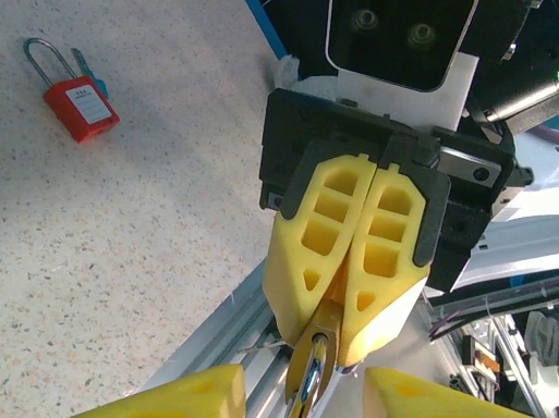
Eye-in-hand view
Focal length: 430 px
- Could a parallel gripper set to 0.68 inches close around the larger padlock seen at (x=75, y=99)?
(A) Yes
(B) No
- (B) No
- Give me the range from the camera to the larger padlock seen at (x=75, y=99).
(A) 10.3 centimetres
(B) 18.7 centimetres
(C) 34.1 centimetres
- (C) 34.1 centimetres
